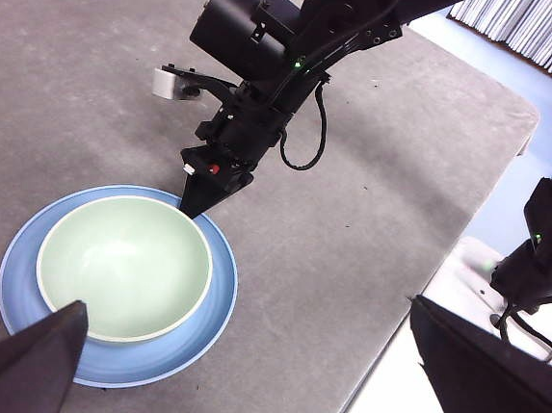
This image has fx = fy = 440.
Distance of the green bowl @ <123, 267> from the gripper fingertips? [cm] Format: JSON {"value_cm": 31.7}
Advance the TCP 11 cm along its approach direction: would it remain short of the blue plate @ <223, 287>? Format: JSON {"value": true}
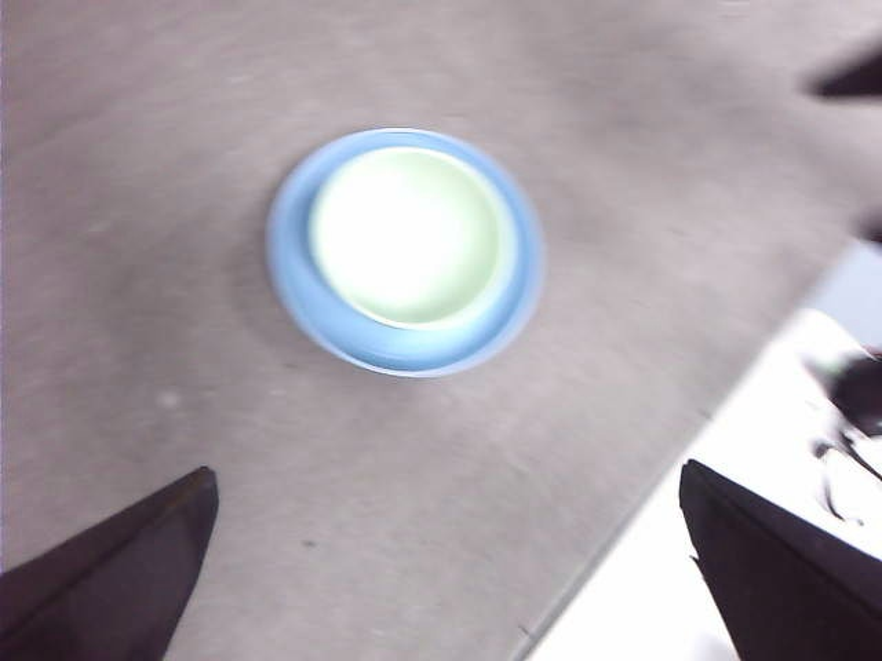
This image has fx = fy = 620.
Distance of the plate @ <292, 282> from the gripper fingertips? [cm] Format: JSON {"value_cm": 35.6}
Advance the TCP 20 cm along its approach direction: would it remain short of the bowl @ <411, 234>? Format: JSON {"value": true}
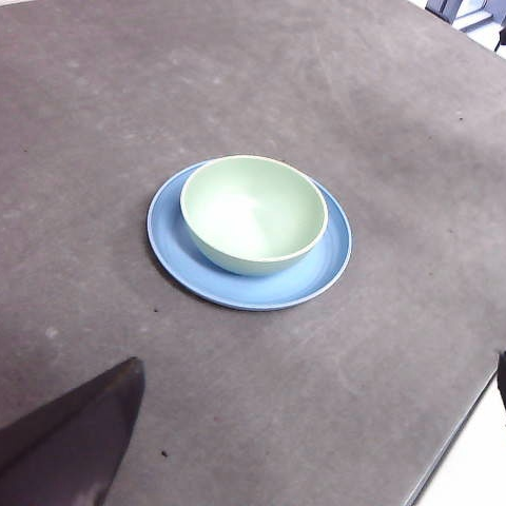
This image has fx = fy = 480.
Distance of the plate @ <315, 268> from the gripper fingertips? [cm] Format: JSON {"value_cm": 35.8}
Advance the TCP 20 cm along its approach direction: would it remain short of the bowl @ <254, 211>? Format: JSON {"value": true}
